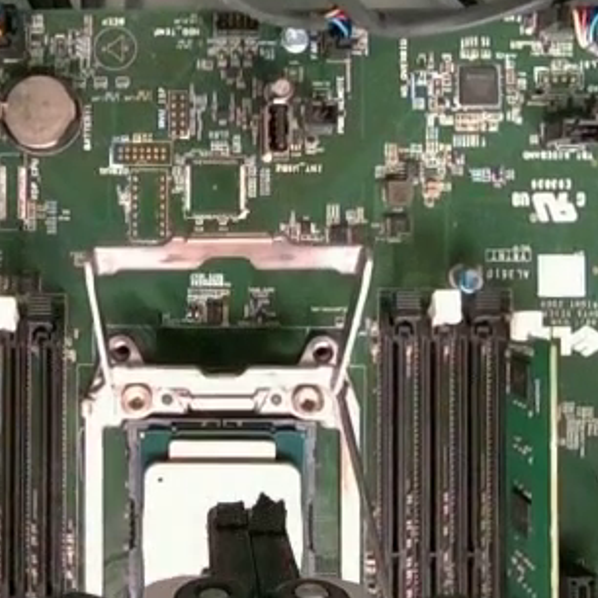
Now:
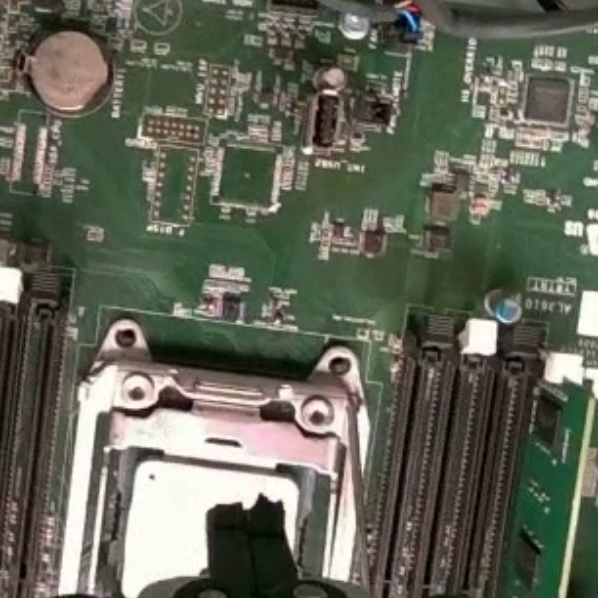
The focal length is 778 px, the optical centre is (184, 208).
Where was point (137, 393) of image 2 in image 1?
[137, 403]
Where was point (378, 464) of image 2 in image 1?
[372, 442]
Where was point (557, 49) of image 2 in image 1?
[481, 39]
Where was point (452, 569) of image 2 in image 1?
[455, 535]
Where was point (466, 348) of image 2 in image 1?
[435, 319]
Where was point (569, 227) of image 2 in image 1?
[516, 199]
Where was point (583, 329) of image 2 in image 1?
[543, 291]
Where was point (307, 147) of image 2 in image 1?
[266, 155]
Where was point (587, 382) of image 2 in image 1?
[554, 339]
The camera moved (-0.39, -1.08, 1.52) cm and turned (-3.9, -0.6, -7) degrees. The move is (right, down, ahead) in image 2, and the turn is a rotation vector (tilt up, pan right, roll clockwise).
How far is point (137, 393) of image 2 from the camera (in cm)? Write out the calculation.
Match in image 1: (137, 403)
Lens distortion: small
With the camera's turn undone = (137, 403) rotated by (3.9, 0.6, 7) degrees = (126, 341)
Parallax in y = 341 − 393 = -52 px
Pixels from centre = 341 − 208 = 133 px
Depth = (focal length × move down − pixels from centre × move ahead) / parallax = (778 × (-1.08) − 133 × 1.52) / (-52) = (-840.24 − 202.16) / (-52) = -1042.4 / (-52) = 20.0 cm
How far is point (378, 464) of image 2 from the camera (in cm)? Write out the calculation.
Match in image 1: (372, 442)
Lens distortion: small
With the camera's turn undone = (372, 442) rotated by (3.9, 0.6, 7) degrees = (351, 407)
Parallax in y = 407 − 464 = -57 px
Pixels from centre = 407 − 208 = 199 px
Depth = (focal length × move down − pixels from centre × move ahead) / parallax = (778 × (-1.08) − 199 × 1.52) / (-57) = (-840.24 − 302.48) / (-57) = -1142.72 / (-57) = 20.0 cm
